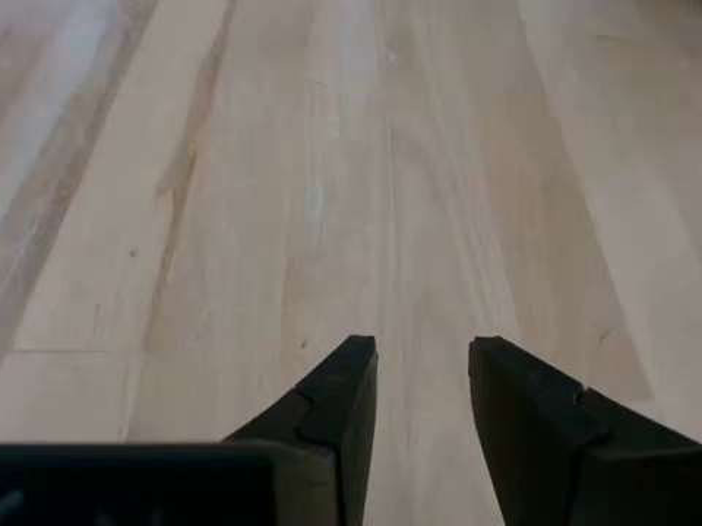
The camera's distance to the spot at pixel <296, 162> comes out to 224 mm.
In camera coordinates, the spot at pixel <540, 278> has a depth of 195 mm.
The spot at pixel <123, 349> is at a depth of 169 mm.
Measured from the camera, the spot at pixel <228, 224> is 202 mm away.
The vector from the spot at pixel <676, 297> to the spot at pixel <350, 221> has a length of 143 mm.
